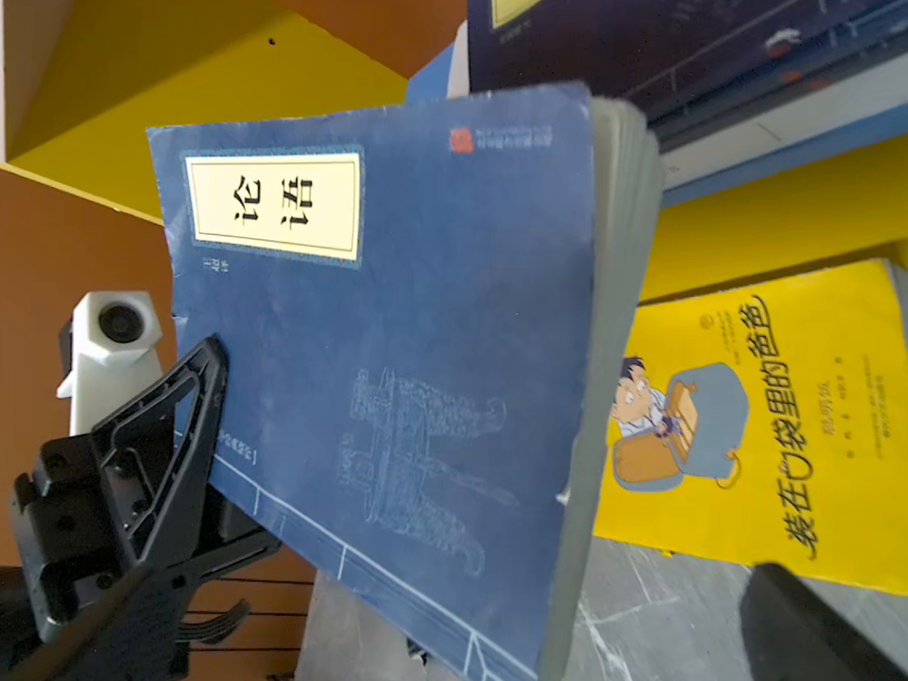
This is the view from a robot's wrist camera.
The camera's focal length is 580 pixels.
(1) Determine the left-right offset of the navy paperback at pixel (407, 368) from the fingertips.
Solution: 1.1 cm to the left
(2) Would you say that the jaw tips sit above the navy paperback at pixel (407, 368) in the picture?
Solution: no
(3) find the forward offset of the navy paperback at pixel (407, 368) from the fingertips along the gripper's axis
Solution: about 7.0 cm
